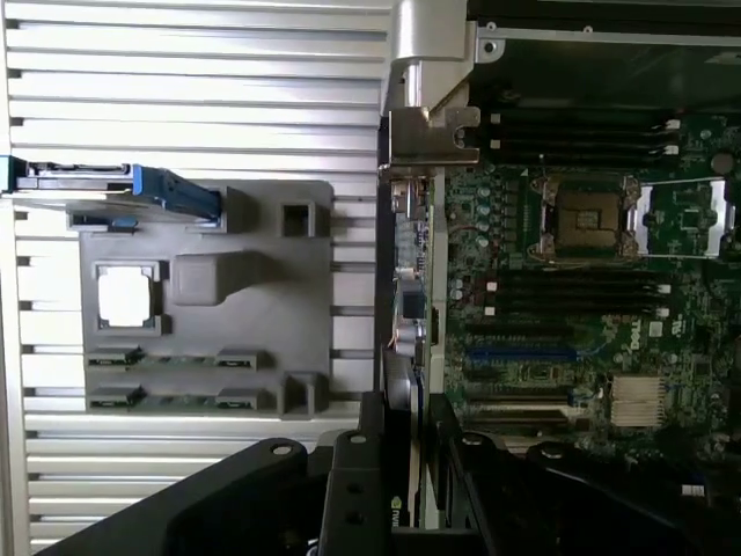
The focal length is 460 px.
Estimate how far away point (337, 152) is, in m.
0.400
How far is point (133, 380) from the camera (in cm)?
40.2
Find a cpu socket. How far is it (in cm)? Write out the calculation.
Pixel: (585, 205)
Edge pixels: (585, 258), (586, 172)
Span in the image = √((586 − 585)² + (258 − 172)²) = 86 px
Actual span ≈ 7.3 cm
Distance from the camera = focal length × actual span / span in the image = 460 × 7.3 / 86 = 39.0 cm
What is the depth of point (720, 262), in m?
0.392
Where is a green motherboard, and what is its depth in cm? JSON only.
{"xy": [593, 321], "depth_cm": 39.5}
